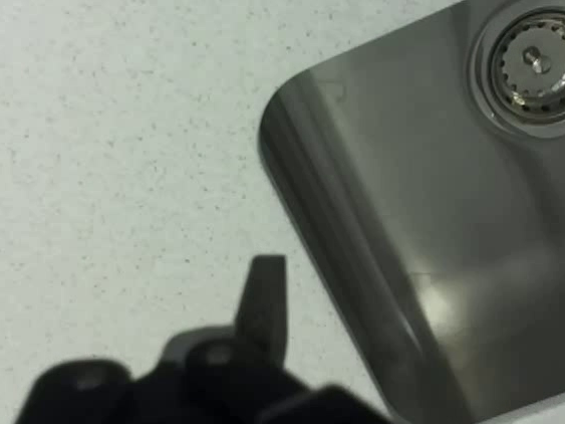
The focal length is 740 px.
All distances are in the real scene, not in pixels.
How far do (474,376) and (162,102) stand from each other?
331mm

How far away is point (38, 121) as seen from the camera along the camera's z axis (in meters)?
0.406

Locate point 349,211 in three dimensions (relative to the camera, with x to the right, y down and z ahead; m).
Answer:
(0.052, -0.001, 0.558)

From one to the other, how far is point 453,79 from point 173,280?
26.0 cm

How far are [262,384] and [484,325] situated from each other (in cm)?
52.8

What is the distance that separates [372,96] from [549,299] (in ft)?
0.737

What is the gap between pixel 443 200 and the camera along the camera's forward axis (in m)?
0.580

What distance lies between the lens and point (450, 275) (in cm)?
60.2

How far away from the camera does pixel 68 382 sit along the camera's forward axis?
4.29 inches

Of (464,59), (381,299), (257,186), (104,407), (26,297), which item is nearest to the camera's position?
(104,407)

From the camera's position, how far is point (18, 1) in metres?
0.380

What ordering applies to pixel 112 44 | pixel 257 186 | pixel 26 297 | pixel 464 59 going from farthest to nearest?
pixel 464 59, pixel 26 297, pixel 257 186, pixel 112 44

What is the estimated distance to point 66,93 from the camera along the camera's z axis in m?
0.399

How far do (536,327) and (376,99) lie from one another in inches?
8.98

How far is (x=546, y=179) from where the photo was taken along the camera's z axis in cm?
57.1

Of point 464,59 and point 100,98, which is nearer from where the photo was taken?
point 100,98

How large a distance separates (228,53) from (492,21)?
0.239 metres

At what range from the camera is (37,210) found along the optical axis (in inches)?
16.89

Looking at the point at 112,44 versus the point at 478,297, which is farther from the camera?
the point at 478,297

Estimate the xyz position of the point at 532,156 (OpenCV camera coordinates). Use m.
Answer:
(0.197, -0.044, 0.566)

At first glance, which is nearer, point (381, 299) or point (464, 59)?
point (464, 59)

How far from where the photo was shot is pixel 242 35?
38.0 centimetres

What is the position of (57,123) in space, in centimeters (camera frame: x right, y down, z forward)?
(-12.1, -4.8, 40.6)
